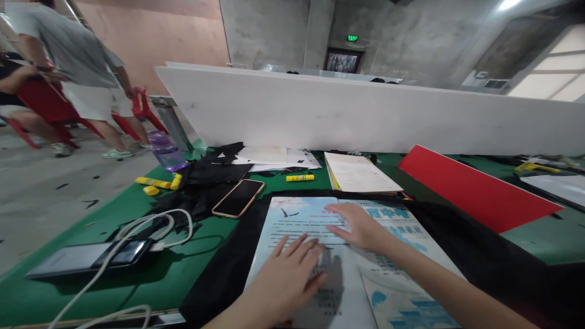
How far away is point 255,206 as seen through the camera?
0.423 meters

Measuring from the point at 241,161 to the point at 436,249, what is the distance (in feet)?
2.207

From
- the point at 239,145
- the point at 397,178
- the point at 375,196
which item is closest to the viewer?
the point at 375,196

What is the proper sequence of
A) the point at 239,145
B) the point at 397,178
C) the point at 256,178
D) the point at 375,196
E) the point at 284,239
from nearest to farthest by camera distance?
the point at 284,239 < the point at 375,196 < the point at 256,178 < the point at 397,178 < the point at 239,145

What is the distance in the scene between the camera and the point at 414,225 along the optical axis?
368 mm

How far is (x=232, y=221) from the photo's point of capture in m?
0.379

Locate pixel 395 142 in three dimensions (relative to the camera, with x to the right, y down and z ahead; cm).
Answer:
(55.7, -15.5, 76.8)

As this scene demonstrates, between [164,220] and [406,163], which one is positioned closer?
[164,220]

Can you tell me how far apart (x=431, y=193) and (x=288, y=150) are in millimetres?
618

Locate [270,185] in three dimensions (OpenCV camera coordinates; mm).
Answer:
(-72, 94, 505)

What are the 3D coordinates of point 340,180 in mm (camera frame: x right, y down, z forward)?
(170, 76, 523)

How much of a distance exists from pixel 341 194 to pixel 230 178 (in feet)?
1.205

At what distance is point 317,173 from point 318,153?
0.220 m

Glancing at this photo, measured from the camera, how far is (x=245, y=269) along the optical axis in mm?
283

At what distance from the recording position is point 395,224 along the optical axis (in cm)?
37.0

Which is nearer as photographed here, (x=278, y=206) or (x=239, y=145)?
(x=278, y=206)

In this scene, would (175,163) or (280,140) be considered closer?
(175,163)

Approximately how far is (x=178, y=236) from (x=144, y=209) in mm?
157

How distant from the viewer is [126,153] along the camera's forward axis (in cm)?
189.2

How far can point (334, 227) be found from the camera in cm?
28.5

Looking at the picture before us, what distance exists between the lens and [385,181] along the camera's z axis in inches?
20.40

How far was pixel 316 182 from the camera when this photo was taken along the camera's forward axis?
530mm

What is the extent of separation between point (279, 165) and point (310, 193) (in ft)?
0.711
